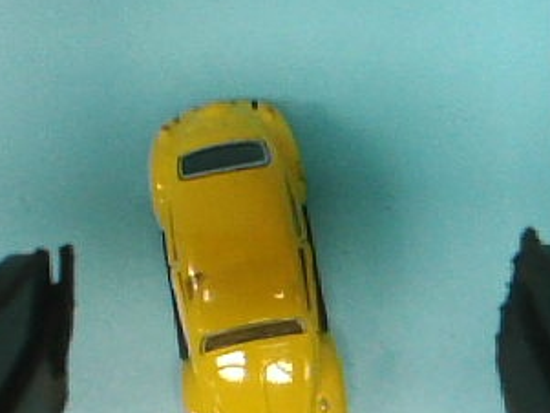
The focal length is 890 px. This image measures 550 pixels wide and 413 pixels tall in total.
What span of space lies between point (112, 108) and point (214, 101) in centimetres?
3.4

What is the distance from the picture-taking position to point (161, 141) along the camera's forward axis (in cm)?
27.3

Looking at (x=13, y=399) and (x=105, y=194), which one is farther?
(x=105, y=194)

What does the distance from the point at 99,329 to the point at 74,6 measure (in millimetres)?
107

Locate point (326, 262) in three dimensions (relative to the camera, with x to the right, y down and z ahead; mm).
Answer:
(17, 18, 296)

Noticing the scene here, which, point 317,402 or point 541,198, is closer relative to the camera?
point 317,402

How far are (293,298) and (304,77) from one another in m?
0.08

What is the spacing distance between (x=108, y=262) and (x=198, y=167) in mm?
53

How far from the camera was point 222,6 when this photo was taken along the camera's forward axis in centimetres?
29.9

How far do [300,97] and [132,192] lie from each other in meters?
0.06

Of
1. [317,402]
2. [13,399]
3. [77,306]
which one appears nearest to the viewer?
[13,399]

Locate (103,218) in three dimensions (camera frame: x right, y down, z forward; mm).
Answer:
(-56, 4, 294)

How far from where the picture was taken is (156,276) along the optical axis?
29.4cm

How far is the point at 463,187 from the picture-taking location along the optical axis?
298 millimetres

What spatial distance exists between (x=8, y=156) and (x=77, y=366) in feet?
0.23

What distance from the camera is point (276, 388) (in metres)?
0.26

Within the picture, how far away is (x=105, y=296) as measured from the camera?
0.962 feet

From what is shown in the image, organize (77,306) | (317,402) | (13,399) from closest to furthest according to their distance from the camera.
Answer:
1. (13,399)
2. (317,402)
3. (77,306)

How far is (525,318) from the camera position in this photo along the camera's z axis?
10.6cm

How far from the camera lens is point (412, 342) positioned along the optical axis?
295 mm

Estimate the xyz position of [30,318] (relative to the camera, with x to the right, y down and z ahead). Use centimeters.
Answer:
(-2.8, 1.2, 10.4)

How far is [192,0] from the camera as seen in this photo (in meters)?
0.30
